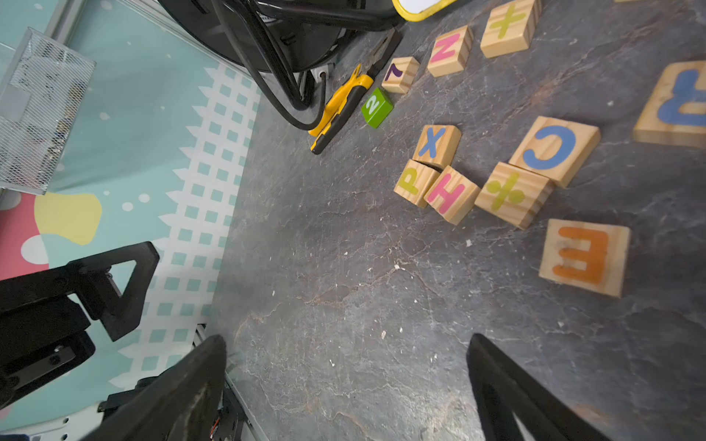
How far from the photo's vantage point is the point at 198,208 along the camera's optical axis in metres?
0.678

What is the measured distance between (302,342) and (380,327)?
0.127m

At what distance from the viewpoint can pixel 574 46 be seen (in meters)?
0.155

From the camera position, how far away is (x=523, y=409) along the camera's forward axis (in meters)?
0.063

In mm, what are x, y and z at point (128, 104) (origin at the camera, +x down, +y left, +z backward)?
(-248, 537, -604)

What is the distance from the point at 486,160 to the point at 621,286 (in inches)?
3.84

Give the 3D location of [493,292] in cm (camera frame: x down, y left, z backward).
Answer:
(4.7, -9.4, -15.8)

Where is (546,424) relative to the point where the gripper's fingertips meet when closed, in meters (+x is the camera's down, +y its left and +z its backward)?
(-0.006, -0.045, 0.039)

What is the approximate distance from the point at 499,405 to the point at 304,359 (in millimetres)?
254

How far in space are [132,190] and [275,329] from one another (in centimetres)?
52.1

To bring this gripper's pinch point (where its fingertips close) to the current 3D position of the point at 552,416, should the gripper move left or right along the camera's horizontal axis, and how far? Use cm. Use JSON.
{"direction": "right", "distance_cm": 4.7}

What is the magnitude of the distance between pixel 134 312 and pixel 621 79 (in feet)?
1.196

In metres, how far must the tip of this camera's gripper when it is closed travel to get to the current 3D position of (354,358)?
0.155

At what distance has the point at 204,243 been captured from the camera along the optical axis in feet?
2.225

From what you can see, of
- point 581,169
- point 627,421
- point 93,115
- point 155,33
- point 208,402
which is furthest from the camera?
point 155,33

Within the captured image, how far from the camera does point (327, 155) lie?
1.177 feet

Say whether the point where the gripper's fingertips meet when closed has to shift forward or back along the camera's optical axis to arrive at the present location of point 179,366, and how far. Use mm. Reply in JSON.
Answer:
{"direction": "back", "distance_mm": 22}

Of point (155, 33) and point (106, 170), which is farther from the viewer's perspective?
point (155, 33)

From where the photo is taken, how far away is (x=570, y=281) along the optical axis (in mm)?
122

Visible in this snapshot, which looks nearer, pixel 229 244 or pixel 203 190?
pixel 229 244

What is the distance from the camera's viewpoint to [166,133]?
647 millimetres

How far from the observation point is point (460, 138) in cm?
20.2

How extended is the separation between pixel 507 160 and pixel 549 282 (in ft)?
0.255

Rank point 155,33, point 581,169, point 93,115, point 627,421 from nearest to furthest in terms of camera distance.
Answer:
point 627,421
point 581,169
point 93,115
point 155,33

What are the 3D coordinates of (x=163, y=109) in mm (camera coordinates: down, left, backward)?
(-255, 482, -648)

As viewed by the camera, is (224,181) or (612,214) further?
(224,181)

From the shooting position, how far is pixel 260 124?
66.9 centimetres
